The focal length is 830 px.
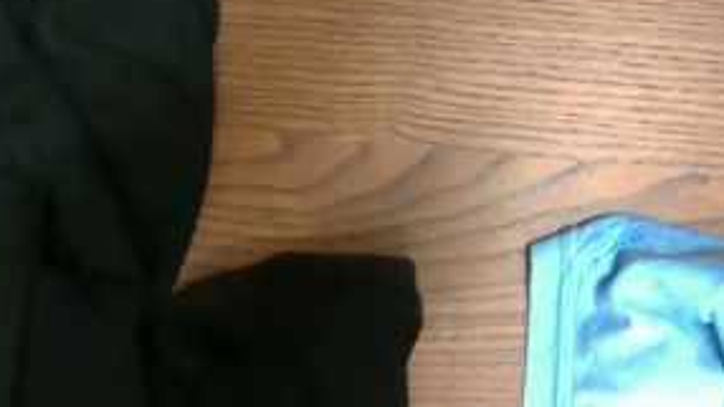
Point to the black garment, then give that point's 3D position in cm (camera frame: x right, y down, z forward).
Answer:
(8, 59), at (-15.2, -6.2, 34.6)

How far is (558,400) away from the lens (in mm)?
370

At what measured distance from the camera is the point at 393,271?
1.197 ft

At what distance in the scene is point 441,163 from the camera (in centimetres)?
36.7

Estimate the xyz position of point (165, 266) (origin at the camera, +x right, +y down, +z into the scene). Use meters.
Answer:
(-0.087, 0.028, 0.367)

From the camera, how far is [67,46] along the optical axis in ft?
1.151

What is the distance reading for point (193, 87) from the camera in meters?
0.361

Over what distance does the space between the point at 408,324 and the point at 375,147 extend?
0.258 feet

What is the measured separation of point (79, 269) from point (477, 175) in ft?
0.585

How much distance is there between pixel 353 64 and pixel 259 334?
0.126 meters

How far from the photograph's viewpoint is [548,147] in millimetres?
364

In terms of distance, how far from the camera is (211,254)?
375mm

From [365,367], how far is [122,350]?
104mm

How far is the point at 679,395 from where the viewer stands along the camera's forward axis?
1.201ft

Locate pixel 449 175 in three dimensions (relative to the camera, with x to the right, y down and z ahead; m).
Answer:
(0.038, -0.013, 0.367)
